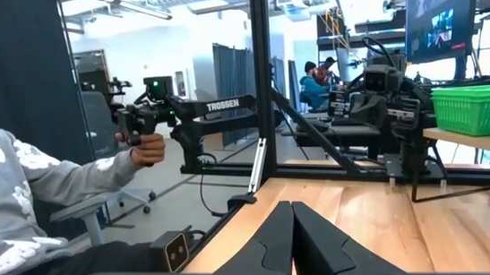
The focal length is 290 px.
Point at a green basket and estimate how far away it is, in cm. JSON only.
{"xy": [467, 105], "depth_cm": 44.8}
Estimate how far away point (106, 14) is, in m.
4.55
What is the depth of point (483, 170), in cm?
66.2
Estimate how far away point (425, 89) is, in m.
0.59
